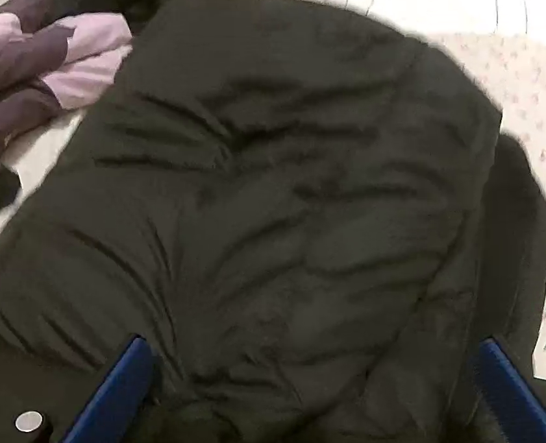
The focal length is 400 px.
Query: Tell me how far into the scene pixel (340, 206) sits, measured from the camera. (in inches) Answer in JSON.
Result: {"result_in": 5.6}
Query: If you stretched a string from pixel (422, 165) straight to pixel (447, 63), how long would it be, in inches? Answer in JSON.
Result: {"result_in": 2.8}
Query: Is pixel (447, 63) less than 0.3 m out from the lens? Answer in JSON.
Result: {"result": true}
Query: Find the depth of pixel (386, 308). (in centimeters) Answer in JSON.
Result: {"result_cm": 12.7}
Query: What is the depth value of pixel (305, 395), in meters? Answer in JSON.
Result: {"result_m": 0.109}
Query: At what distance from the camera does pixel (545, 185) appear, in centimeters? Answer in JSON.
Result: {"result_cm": 27.7}
